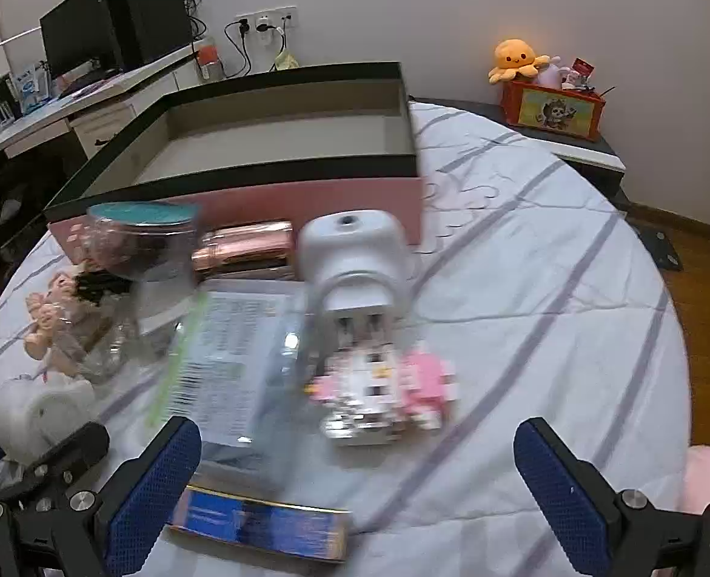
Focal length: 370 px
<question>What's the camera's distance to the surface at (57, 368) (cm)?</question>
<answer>approximately 16.8 centimeters</answer>
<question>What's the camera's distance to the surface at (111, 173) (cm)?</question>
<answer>approximately 29.0 centimeters</answer>
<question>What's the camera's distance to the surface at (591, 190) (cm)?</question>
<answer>approximately 26.1 centimeters</answer>
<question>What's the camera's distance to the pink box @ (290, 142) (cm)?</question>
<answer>approximately 33.0 centimeters</answer>
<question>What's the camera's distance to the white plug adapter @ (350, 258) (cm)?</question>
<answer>approximately 15.6 centimeters</answer>
